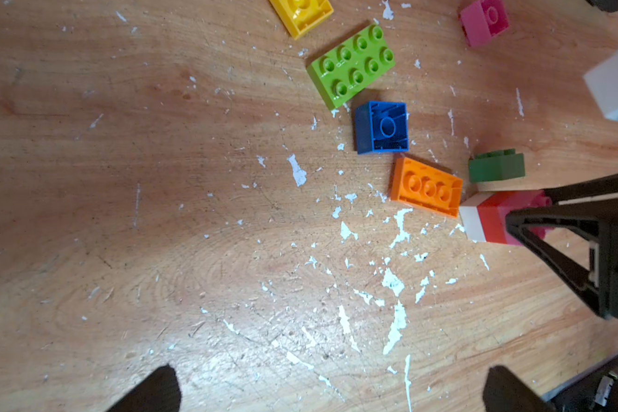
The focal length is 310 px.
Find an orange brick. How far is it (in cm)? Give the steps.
Location: (425, 187)
Opposite edges: (421, 207), (433, 167)
Size in pixels = √((433 - 421)² + (207 - 167)²) = 42 px
Real size ≈ 3.1 cm
Depth = focal length × real size / size in pixels = 310 × 3.1 / 42 = 22.9 cm
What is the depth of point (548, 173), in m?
0.34
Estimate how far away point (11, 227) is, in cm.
14.2
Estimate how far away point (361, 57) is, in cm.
22.0
